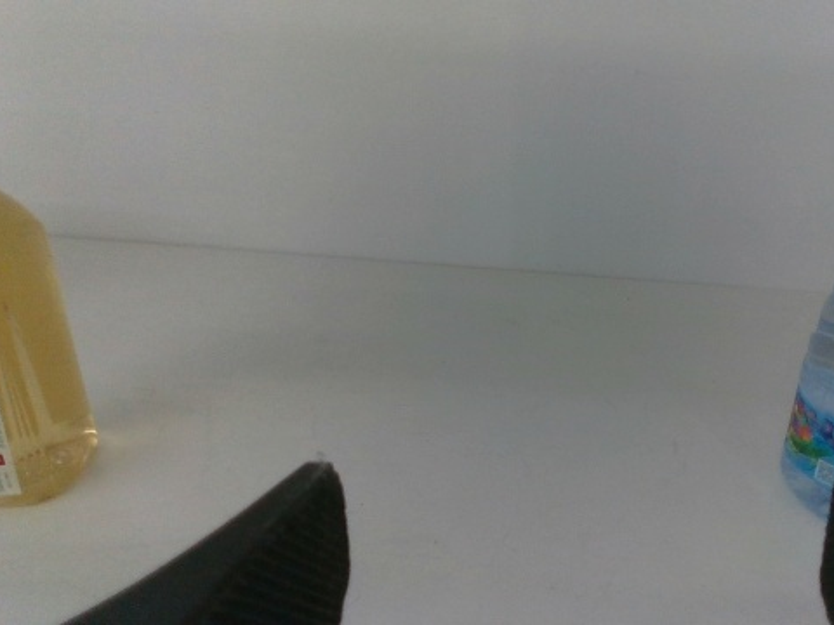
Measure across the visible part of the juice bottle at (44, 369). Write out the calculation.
True size: about 12.9 cm
Edges: (44, 230), (44, 500)
Size in the image = 500 - 230 = 270 px
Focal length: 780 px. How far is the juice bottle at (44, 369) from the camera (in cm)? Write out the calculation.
Depth = focal length * true size / size in the image = 780 * 12.9 / 270 = 37.3 cm
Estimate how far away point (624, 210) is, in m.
0.62
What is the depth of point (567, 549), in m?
0.37
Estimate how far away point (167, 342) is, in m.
0.52
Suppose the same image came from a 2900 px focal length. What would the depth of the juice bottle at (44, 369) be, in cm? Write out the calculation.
Depth = focal length * true size / size in the image = 2900 * 12.9 / 270 = 138.6 cm
